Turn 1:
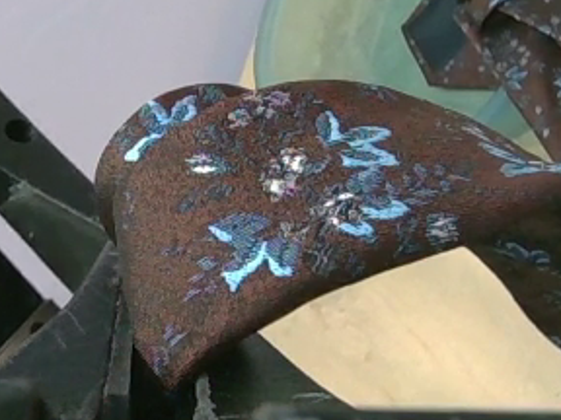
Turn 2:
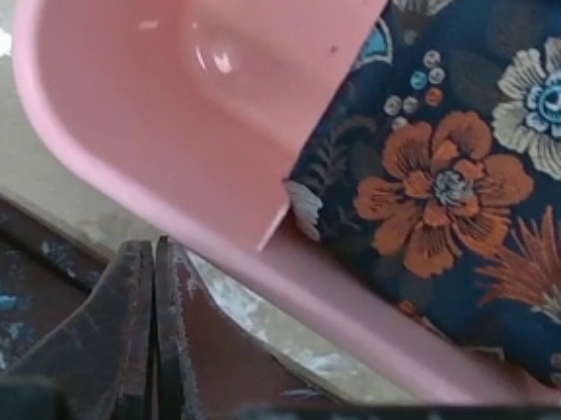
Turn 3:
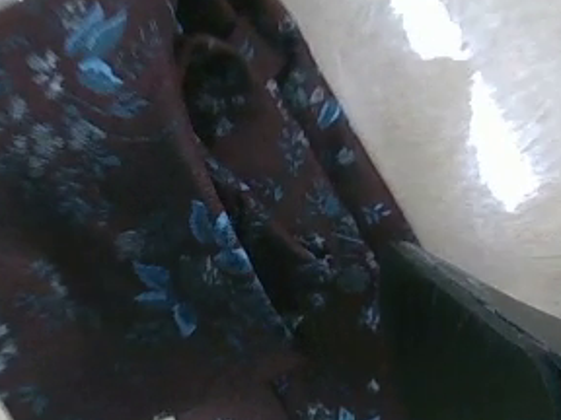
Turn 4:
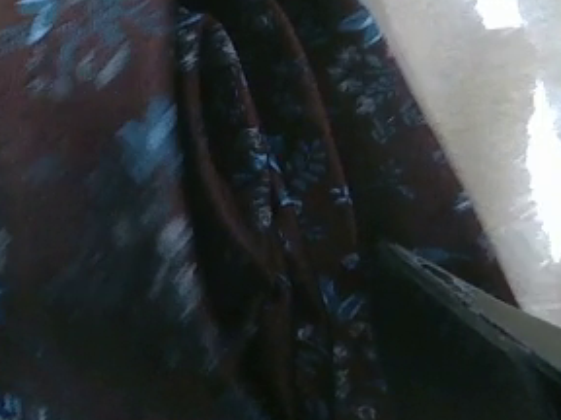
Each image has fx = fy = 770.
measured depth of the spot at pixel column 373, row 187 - 15.3 cm
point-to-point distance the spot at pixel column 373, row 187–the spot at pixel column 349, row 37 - 2.9 cm
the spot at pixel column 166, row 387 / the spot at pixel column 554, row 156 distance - 9.0 cm
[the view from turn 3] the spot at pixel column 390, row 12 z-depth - 16.1 cm
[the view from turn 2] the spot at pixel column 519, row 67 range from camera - 13.3 cm
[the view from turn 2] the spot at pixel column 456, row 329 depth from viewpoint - 15.4 cm
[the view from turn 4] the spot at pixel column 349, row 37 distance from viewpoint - 14.5 cm
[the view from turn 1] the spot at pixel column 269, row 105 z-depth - 10.8 cm
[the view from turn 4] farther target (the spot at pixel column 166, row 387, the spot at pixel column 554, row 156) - the spot at pixel column 554, row 156
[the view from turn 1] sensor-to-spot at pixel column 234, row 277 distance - 8.8 cm
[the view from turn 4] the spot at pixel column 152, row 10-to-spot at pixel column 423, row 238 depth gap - 5.6 cm
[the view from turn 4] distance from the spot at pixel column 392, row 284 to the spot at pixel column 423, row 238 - 1.9 cm
